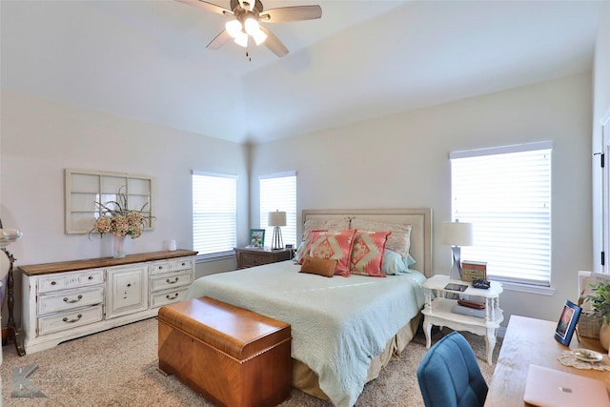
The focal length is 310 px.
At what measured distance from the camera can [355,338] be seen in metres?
2.13

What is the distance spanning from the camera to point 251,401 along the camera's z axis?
80.3 inches

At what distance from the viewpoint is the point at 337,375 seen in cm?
196

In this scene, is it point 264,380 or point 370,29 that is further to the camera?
point 370,29

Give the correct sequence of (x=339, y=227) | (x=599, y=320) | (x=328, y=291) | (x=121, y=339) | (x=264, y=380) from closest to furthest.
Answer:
1. (x=599, y=320)
2. (x=264, y=380)
3. (x=328, y=291)
4. (x=121, y=339)
5. (x=339, y=227)

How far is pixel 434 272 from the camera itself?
365cm

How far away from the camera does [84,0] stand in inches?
110

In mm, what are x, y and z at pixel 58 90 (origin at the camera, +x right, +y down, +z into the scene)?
(-2740, -1261, 3402)

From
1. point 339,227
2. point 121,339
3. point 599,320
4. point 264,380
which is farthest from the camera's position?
point 339,227

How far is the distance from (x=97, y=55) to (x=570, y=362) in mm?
4508

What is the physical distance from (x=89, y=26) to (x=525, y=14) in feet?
13.0

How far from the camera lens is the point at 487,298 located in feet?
8.94

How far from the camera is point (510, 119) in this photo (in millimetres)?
3189

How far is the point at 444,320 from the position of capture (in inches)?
113

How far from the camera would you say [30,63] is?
10.1 feet

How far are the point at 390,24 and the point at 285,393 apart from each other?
3365 millimetres

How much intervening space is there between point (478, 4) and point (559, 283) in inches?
105

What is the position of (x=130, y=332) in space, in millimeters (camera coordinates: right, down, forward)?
(-1989, 1463, 3479)

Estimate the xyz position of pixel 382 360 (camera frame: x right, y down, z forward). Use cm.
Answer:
(65, 133, 258)

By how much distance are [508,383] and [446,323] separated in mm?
1763

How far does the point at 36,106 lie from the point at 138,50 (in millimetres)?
1265

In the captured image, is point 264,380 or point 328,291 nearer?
point 264,380

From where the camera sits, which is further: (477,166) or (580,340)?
(477,166)
